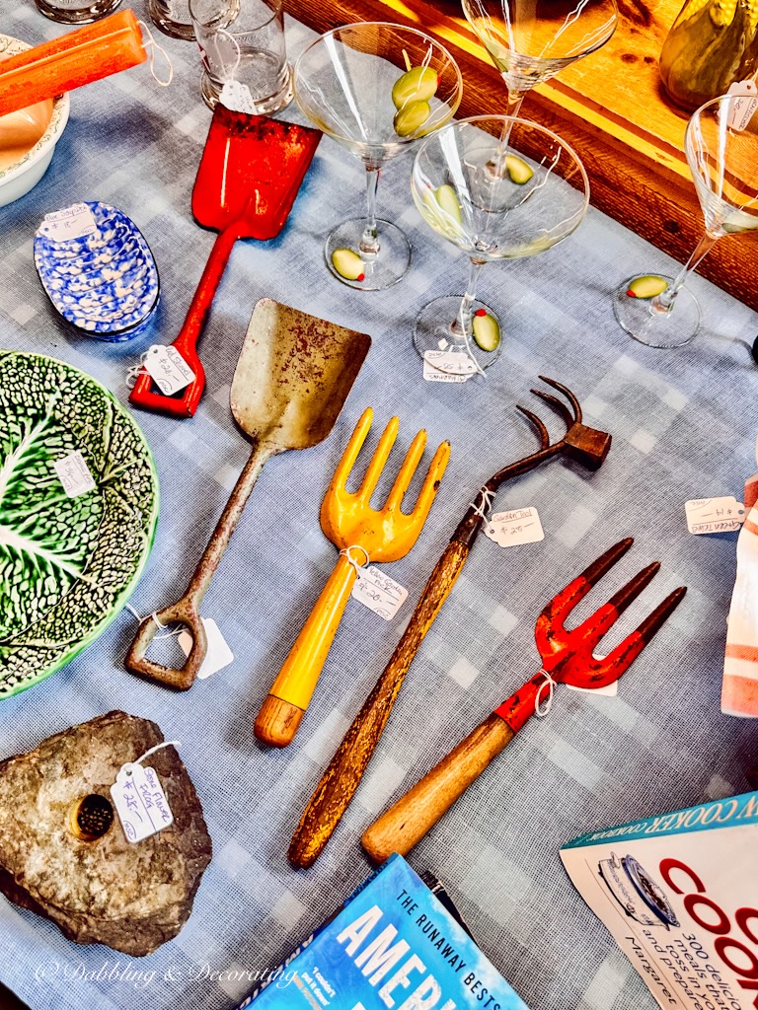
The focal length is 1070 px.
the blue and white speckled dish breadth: 104 mm
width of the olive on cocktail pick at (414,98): 25 mm
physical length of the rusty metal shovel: 269 mm
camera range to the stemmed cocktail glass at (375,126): 749 mm
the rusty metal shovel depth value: 722 mm
